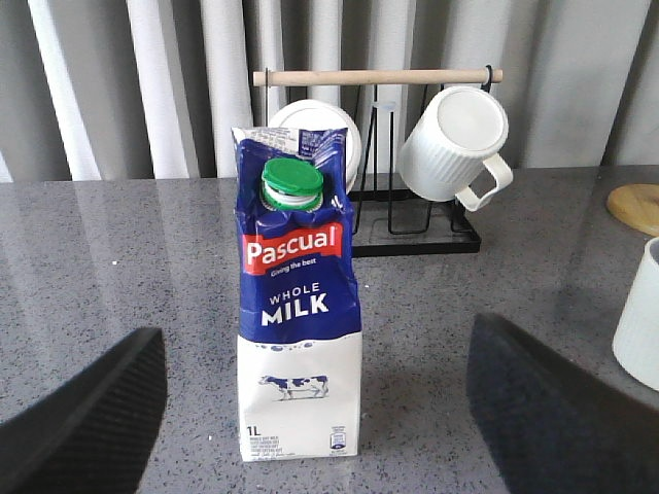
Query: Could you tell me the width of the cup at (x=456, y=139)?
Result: 9.8 centimetres.
